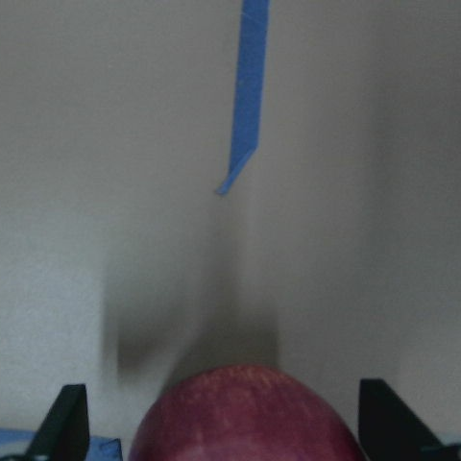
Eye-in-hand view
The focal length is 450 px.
Operator: fingertips to the red apple seen at (237,412) under 1 cm?
A) No
B) Yes
Robot: A) No
